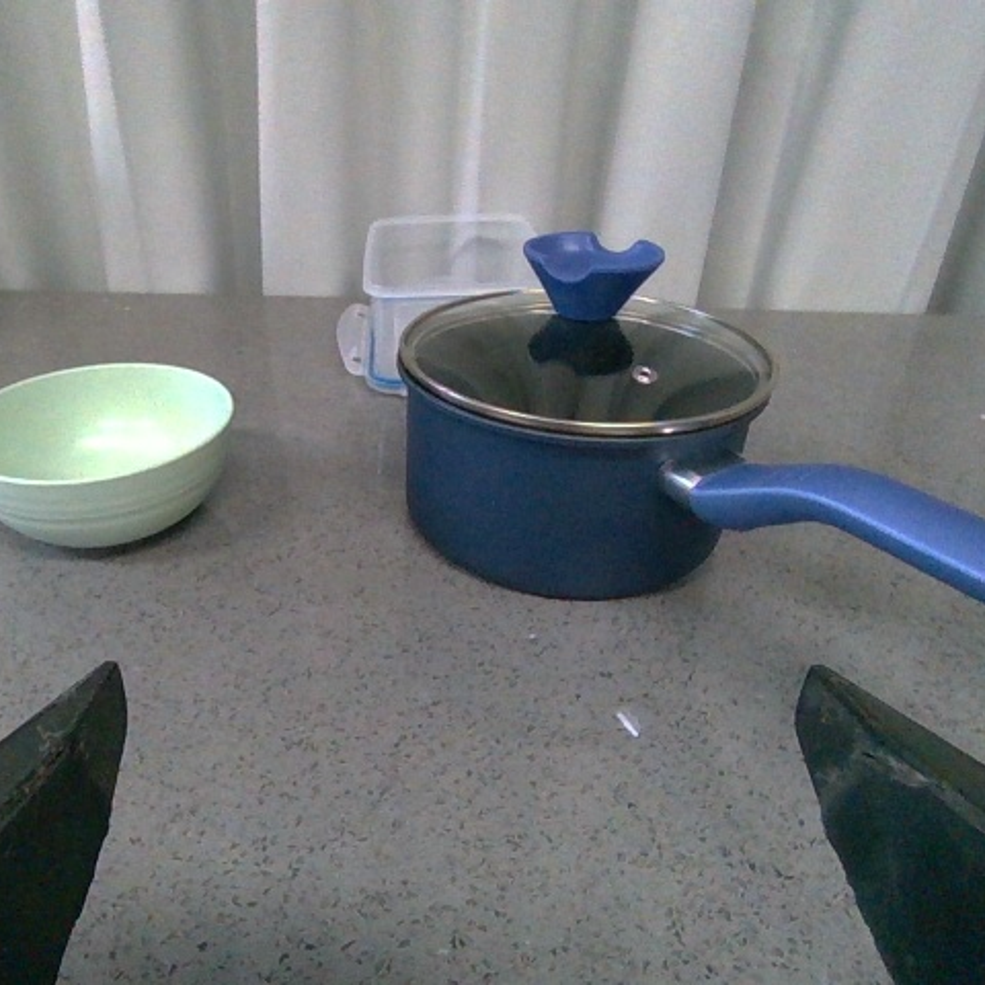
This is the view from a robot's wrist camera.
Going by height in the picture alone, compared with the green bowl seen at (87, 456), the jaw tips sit lower.
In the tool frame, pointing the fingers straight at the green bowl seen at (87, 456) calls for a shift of 0.17 metres to the left and 0.13 metres down.
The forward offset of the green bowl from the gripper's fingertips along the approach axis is 0.32 metres.
